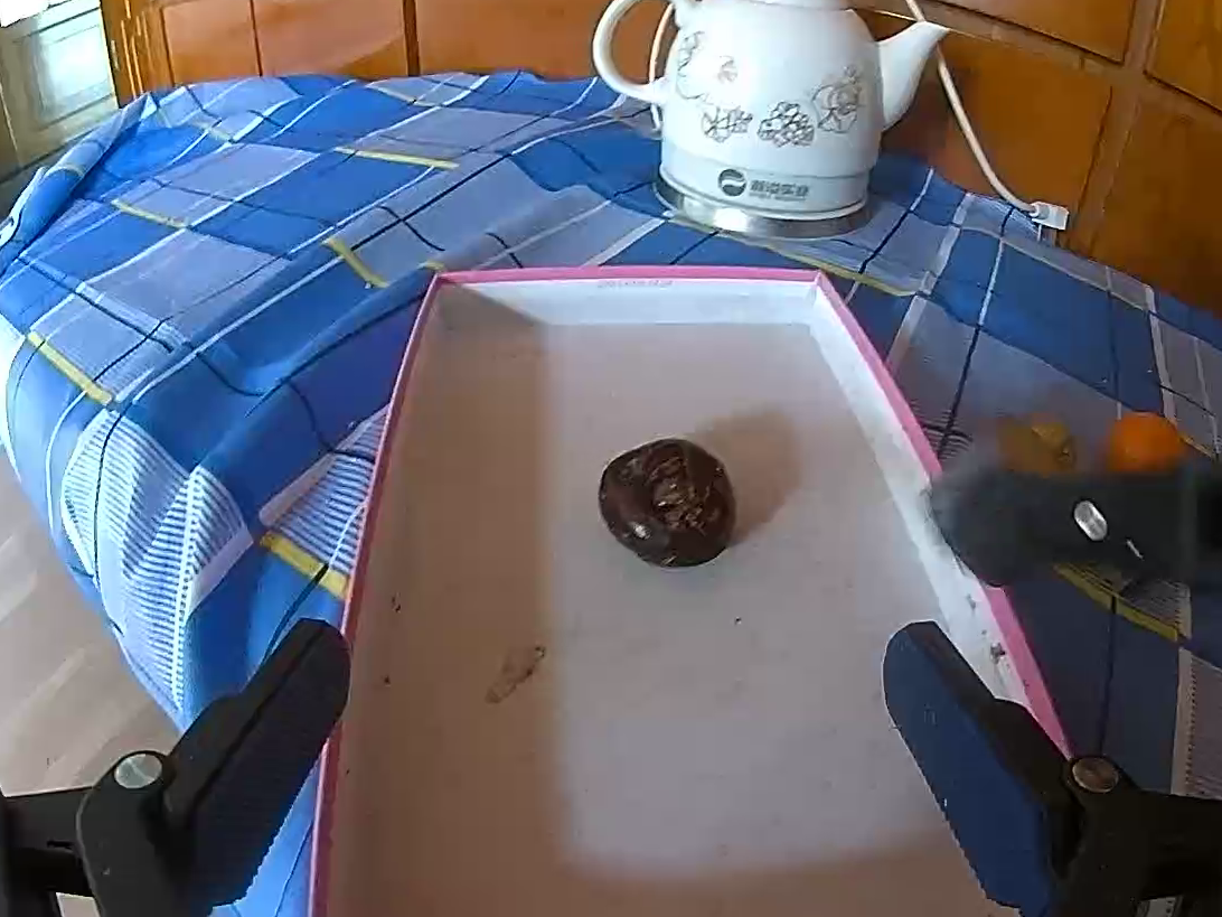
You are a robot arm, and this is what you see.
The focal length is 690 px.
Estimate the camera's range to the tray.
A) 15 centimeters
B) 4 centimeters
C) 8 centimeters
A) 15 centimeters
teleop here, will the dark brown fruit fit between the pads at 1.9 centimeters open?
A) Yes
B) No
B) No
Report the point-to-point distance between the dark brown fruit @ (666, 494) and the white electric kettle @ (778, 94).
A) 27 centimeters
B) 13 centimeters
A) 27 centimeters
camera to the white electric kettle distance pls
A) 57 centimeters
B) 36 centimeters
B) 36 centimeters
Report the depth value at the dark brown fruit.
A) 91 centimeters
B) 35 centimeters
C) 56 centimeters
D) 22 centimeters
D) 22 centimeters
